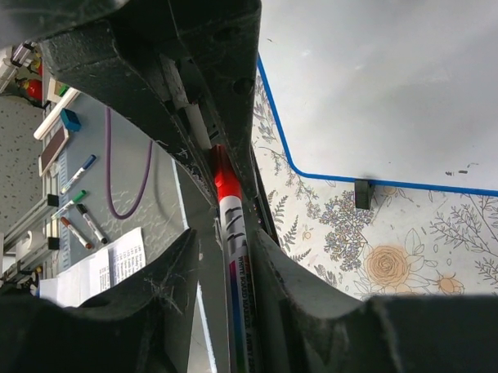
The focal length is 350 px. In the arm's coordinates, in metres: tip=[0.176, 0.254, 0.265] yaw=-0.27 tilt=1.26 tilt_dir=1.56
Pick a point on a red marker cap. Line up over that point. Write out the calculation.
Red marker cap: at (228, 185)
Where the gripper would land: (224, 235)
Gap right in the image ≈ -0.004 m
Gap up in the image ≈ 0.025 m
Image right, in the arm's axes = (cos(yaw), sin(yaw)) = (cos(-0.27), sin(-0.27)) = (0.964, -0.267)
Image up, in the arm's axes = (-sin(yaw), cos(yaw)) = (0.267, 0.964)
Move = gap right · image right + gap up · image up = -0.004 · (0.964, -0.267) + 0.025 · (0.267, 0.964) = (0.003, 0.025) m
Goal = tip + move = (0.176, 0.254) + (0.003, 0.025) = (0.179, 0.279) m
Distance to move = √(0.003² + 0.025²) = 0.025 m
Lined up to begin with (within 0.02 m)? 0.025 ≥ 0.02, so no
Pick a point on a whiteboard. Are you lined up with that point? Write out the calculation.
Whiteboard: at (416, 77)
Where the gripper would land: (224, 235)
Gap right in the image ≈ 0.061 m
Gap up in the image ≈ 0.131 m
Image right, in the arm's axes = (cos(yaw), sin(yaw)) = (cos(-0.27), sin(-0.27)) = (0.964, -0.267)
Image up, in the arm's axes = (-sin(yaw), cos(yaw)) = (0.267, 0.964)
Move = gap right · image right + gap up · image up = 0.061 · (0.964, -0.267) + 0.131 · (0.267, 0.964) = (0.094, 0.110) m
Goal = tip + move = (0.176, 0.254) + (0.094, 0.110) = (0.270, 0.364) m
Distance to move = √(0.094² + 0.110²) = 0.145 m
Lined up (within 0.02 m)? 0.145 ≥ 0.02, so no
